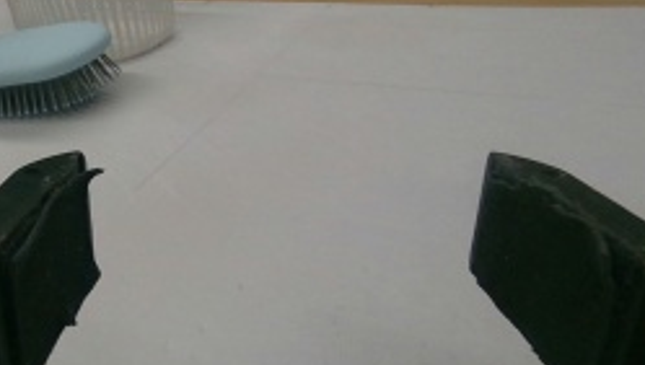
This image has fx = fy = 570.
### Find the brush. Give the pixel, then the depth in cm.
(19, 58), 29.8 cm

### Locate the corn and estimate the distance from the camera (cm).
can't see any corn

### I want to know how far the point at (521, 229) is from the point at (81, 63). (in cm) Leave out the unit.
28.0

